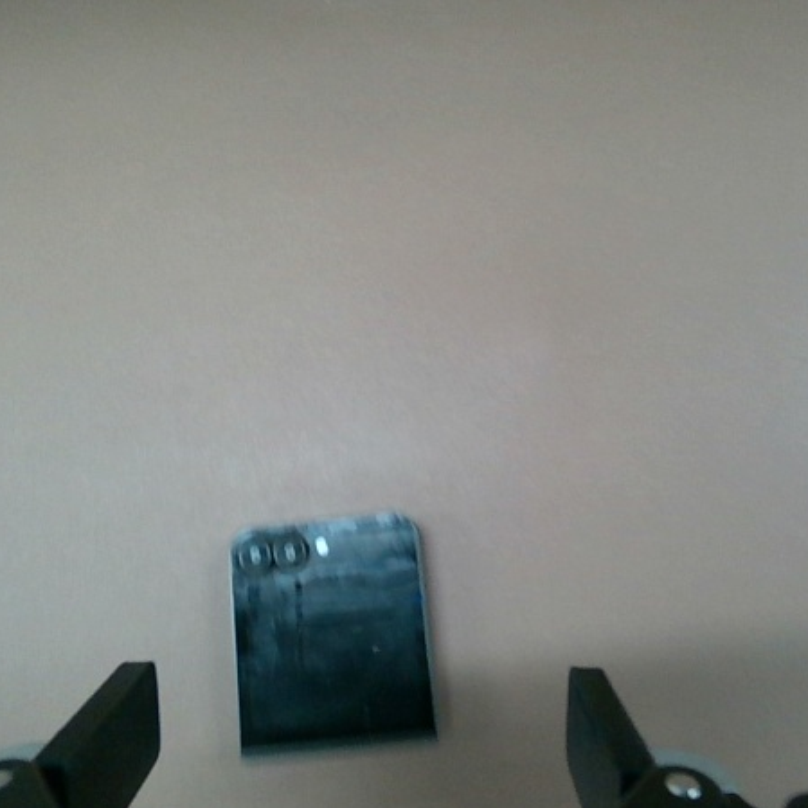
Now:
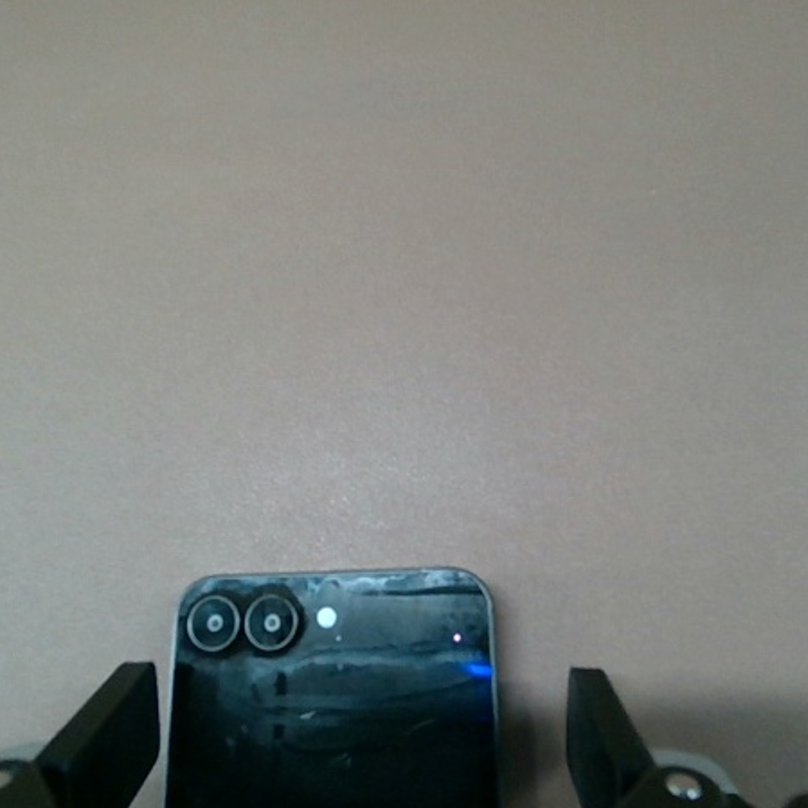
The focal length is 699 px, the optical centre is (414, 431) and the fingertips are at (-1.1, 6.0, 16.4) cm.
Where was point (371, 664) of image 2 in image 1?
[351, 574]
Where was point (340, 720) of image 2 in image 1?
[336, 609]
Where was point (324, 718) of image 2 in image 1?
[326, 608]
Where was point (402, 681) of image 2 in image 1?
[369, 582]
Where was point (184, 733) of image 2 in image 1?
[243, 629]
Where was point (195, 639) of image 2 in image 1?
[239, 569]
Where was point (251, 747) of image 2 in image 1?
[284, 632]
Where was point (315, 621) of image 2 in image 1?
[316, 551]
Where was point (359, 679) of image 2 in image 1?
[344, 584]
